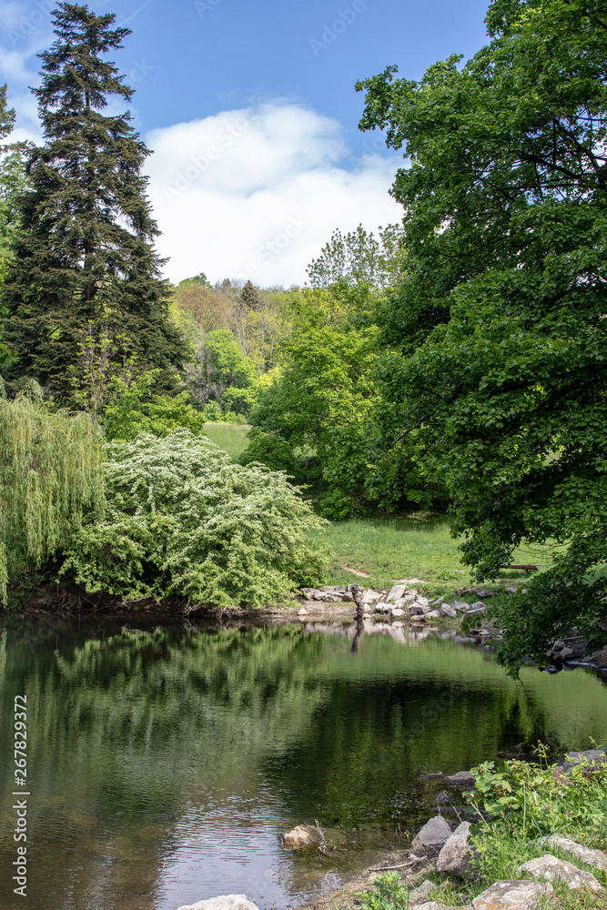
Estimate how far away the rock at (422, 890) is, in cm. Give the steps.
Edges: (409, 903), (434, 884)
Physical size ~ 23.5 cm
Size in the image = sqrt((434 - 409)**2 + (903 - 884)**2) = 31 px
Focal length ~ 700 px
Depth = focal length * physical size / size in the image = 700 * 23.5 / 31 = 530.6 cm
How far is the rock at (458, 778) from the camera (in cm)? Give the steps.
Edges: (442, 780), (475, 780)
Physical size ~ 43.6 cm
Size in the image = 475 - 442 = 33 px
Depth = focal length * physical size / size in the image = 700 * 43.6 / 33 = 924.8 cm
